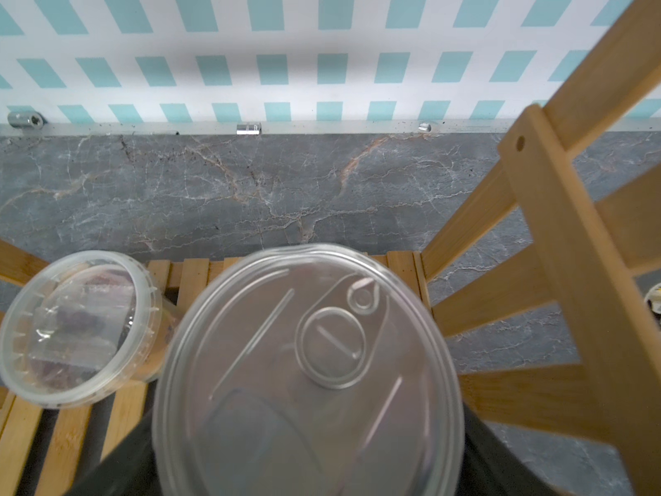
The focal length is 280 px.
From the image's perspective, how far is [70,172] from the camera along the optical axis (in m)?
0.26

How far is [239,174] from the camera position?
0.885ft

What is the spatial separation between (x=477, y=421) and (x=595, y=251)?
0.185 ft

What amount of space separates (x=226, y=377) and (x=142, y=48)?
0.32m

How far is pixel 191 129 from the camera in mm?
317

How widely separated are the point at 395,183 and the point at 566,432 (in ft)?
0.69

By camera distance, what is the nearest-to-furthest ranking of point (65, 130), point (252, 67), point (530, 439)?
point (530, 439) < point (252, 67) < point (65, 130)

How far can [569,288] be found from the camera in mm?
93

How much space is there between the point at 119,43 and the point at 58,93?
10.8 cm

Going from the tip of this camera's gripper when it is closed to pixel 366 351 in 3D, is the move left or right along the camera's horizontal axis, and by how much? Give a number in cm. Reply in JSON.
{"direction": "right", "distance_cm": 1.8}

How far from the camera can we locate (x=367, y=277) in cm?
8.7

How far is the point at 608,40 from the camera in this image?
0.09m

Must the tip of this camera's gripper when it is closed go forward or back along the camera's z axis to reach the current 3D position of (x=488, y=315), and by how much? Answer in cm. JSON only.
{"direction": "forward", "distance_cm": 4.7}

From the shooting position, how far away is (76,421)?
16.3cm

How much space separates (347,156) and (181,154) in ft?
0.57

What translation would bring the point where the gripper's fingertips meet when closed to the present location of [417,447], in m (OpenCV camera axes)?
(0.029, -0.003, -0.024)

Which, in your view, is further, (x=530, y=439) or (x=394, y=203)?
(x=394, y=203)

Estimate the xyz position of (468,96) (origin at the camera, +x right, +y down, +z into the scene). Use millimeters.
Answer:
(156, -163, 329)

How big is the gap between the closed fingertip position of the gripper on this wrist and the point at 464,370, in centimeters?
16.1

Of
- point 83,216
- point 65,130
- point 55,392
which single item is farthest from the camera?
point 65,130

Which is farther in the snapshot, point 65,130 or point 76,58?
point 65,130

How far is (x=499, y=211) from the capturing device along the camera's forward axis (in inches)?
5.28

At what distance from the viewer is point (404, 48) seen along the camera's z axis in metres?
0.28

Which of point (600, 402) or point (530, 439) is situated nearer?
point (600, 402)

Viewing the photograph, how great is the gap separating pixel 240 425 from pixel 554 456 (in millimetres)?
225

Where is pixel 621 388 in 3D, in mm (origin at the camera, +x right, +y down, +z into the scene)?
(74, 33, 79)

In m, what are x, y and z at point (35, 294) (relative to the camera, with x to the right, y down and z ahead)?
(-0.151, 0.022, 0.129)
